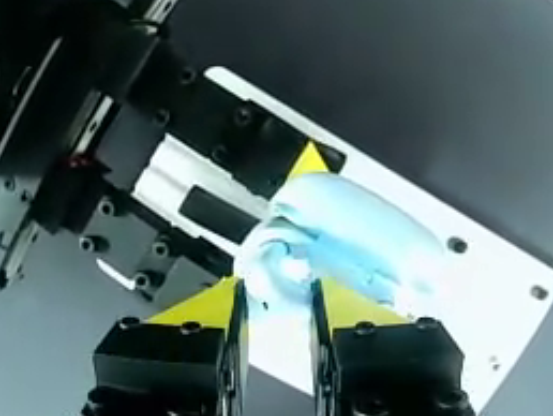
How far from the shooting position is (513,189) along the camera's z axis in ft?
0.96

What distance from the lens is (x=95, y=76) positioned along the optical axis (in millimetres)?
116

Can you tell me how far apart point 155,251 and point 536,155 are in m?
0.28

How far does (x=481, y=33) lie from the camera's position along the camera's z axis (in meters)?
0.28

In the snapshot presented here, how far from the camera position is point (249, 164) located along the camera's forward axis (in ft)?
0.41

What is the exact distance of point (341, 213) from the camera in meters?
0.12

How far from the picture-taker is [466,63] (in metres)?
0.28

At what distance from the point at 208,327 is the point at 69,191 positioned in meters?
0.07

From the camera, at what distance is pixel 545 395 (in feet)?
1.01

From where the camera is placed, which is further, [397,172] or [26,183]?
[397,172]

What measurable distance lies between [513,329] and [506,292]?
3.1cm

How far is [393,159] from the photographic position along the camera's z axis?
292 mm

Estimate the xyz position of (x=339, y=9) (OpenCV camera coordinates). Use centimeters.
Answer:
(4.3, -13.3, 28.3)

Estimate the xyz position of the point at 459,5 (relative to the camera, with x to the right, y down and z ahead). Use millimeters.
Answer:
(131, -140, 281)

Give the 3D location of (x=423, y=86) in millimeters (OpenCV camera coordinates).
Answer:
(99, -80, 287)

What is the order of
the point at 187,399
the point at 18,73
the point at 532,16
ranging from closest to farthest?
the point at 187,399, the point at 18,73, the point at 532,16

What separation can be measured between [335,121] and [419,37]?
3.29 inches

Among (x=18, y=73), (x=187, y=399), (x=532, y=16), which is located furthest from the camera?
(x=532, y=16)

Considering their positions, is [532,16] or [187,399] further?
[532,16]

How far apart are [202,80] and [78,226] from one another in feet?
0.21

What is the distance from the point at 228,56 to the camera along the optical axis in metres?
0.29

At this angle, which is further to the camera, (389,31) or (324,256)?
(389,31)

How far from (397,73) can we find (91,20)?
0.22 metres
